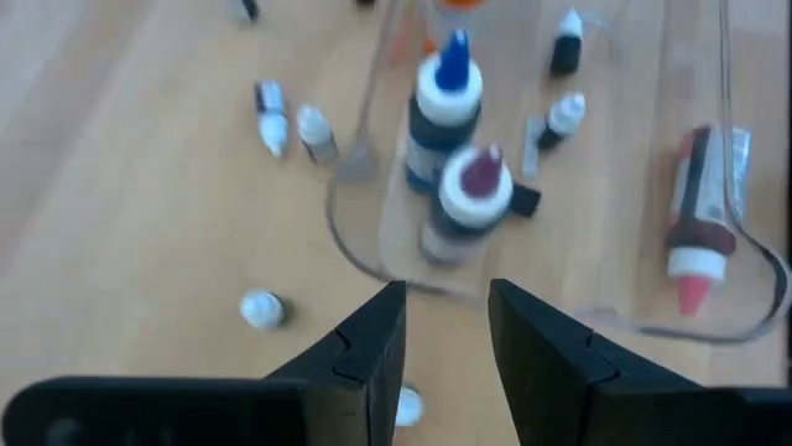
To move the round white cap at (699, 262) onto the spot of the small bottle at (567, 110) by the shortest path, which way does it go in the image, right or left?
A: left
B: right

A: left

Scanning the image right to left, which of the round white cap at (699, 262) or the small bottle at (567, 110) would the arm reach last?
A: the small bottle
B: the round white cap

A: the small bottle

